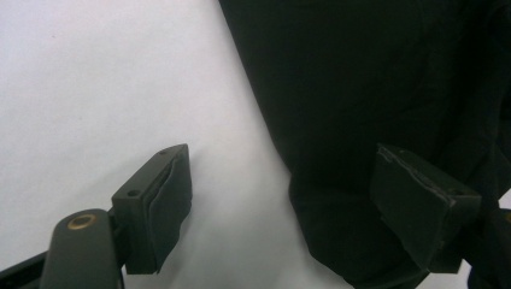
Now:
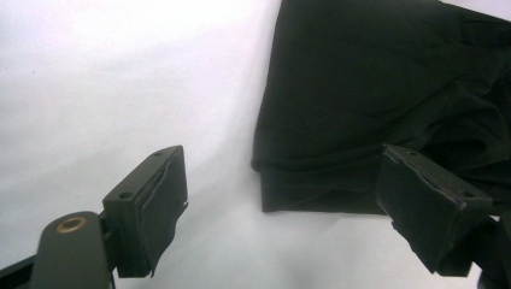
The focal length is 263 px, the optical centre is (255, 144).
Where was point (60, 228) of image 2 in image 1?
on the gripper
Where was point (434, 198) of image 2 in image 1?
on the gripper
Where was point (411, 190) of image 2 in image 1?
on the gripper
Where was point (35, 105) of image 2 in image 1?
out of view
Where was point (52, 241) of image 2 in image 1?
on the gripper
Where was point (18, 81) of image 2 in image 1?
out of view
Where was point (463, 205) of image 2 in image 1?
on the gripper
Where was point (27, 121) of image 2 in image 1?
out of view
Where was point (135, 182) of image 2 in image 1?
on the gripper
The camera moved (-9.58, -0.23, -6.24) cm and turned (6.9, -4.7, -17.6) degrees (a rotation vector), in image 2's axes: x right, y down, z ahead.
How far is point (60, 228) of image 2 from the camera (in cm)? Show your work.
In image 1: it moves with the camera, so can't triangulate
Depth ≈ 6.1 cm
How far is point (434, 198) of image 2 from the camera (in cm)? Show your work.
In image 1: it moves with the camera, so can't triangulate
Depth ≈ 6.8 cm
